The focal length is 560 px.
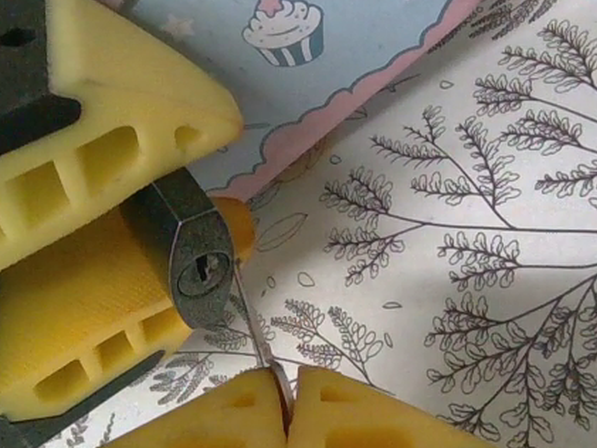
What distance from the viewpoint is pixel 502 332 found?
0.371 feet

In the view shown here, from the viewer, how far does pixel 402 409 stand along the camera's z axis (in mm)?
78

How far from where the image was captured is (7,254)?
0.267 ft

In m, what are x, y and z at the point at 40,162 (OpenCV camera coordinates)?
(-0.037, -0.009, 0.077)

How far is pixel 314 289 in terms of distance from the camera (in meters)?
0.150

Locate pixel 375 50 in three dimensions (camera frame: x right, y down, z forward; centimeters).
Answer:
(1.7, -3.8, 12.0)

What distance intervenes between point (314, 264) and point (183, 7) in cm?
7.7

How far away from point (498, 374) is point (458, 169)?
0.049 m

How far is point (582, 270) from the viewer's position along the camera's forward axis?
10.7 cm

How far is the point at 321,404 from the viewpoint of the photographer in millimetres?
79

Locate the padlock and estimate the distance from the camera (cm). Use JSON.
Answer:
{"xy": [200, 265], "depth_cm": 9.9}

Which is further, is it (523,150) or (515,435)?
(523,150)

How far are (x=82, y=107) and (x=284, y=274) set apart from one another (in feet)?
0.304

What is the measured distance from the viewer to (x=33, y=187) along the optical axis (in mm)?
82

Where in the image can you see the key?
(251,316)

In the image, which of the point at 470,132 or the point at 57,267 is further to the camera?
the point at 470,132

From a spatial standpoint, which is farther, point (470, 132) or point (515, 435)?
point (470, 132)

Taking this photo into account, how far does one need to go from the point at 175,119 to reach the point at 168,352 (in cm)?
6.1

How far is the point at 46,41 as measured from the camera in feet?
0.267
